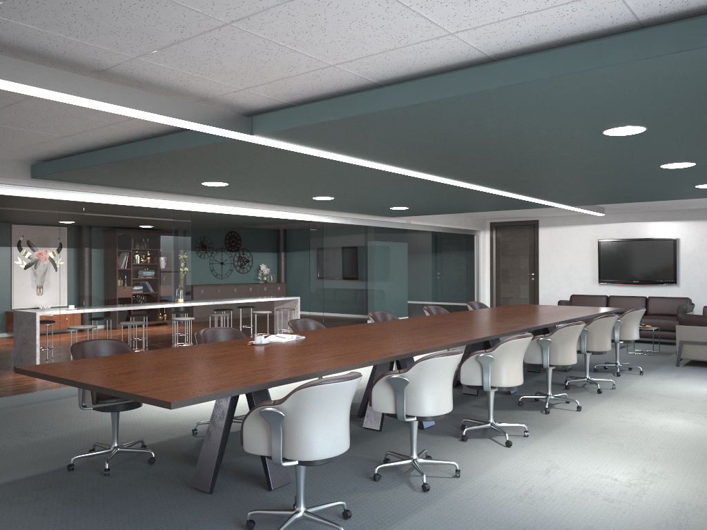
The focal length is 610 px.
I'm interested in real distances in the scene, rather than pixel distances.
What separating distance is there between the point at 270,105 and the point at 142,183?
2.70 metres

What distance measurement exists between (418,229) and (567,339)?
19.1 ft

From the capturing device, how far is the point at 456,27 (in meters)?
2.44

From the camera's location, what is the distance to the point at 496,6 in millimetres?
2246

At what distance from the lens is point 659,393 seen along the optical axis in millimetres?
5951

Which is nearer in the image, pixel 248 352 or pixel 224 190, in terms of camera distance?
pixel 248 352

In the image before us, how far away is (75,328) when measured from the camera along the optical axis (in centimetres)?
591

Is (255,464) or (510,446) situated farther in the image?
(510,446)

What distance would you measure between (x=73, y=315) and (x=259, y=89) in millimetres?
3695

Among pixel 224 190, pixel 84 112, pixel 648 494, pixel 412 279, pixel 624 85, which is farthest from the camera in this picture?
pixel 412 279

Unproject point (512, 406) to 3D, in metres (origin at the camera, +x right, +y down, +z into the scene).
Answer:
(1.40, 1.25, 5.39)

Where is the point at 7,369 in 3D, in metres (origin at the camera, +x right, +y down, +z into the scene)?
(-3.07, 0.93, 5.42)

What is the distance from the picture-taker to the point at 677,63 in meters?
2.40

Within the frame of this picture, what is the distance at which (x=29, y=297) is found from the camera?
5.57m

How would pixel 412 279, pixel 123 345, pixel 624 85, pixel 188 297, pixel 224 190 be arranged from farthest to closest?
pixel 412 279 → pixel 188 297 → pixel 224 190 → pixel 123 345 → pixel 624 85

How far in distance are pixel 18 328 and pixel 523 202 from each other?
5.73m

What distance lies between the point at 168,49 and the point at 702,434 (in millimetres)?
4407

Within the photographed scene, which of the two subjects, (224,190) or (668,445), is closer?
(668,445)

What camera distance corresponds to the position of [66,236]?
19.2 ft

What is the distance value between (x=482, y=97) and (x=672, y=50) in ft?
2.72

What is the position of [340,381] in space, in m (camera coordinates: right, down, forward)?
(-0.05, 0.50, 2.63)

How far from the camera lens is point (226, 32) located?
8.18 feet

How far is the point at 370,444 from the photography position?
4268 mm
